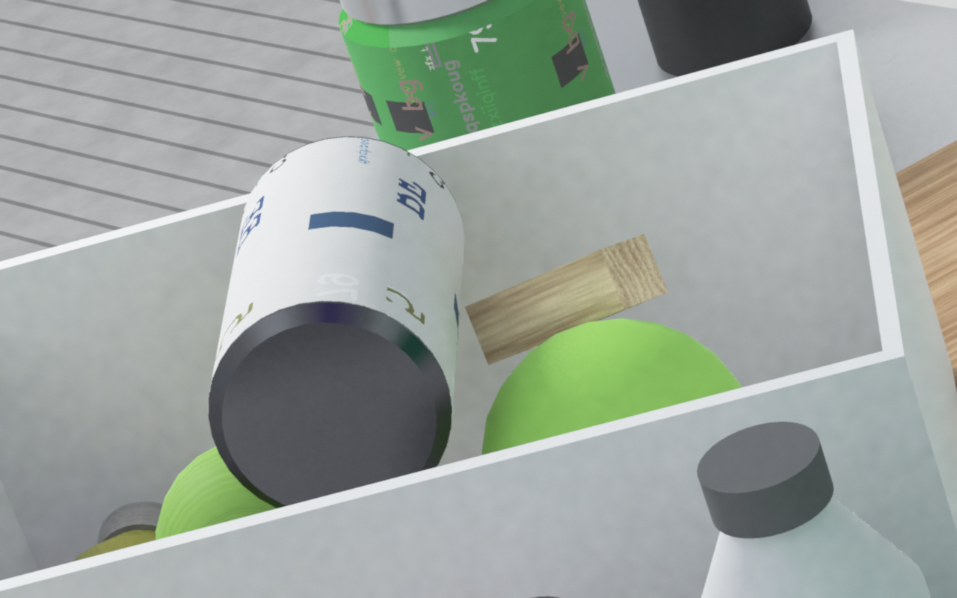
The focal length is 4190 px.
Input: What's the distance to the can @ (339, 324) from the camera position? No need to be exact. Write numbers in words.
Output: one hundred twelve centimetres
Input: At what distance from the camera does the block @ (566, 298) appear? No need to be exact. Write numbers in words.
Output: one hundred seventeen centimetres
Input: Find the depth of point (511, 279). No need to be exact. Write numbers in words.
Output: one hundred twenty-eight centimetres
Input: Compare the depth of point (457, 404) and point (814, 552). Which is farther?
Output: point (457, 404)
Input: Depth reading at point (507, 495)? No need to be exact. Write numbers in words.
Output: one hundred nine centimetres
